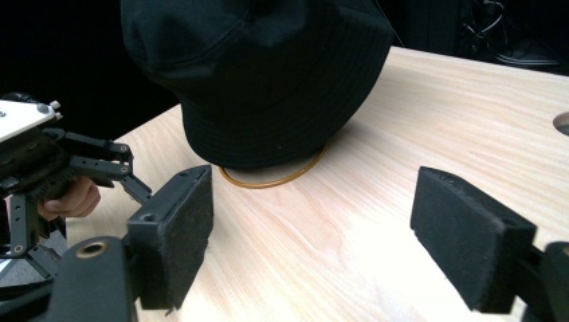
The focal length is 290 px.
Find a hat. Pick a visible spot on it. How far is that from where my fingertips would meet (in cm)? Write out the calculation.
Where the fingertips would meet: pixel (307, 177), depth ≈ 11.2 cm
Hat: pixel (267, 65), depth ≈ 23.9 cm
Ahead = object depth − fingertip depth = 23.9 − 11.2 = 12.7 cm
Right of the fingertips ≈ -2.2 cm
Down from the fingertips ≈ -8.5 cm
Distance = √(ahead² + right² + down²) = √(12.7² + (-2.2)² + (-8.5)²) = 15.4 cm
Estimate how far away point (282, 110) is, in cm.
29.2
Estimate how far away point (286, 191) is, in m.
0.343
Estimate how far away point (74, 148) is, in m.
0.265
